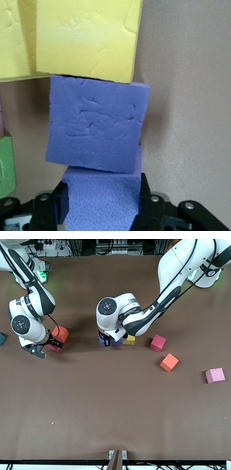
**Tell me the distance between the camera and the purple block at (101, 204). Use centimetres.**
13.5

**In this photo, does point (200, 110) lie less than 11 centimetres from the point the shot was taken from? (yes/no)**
No

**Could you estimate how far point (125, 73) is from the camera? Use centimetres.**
10.9

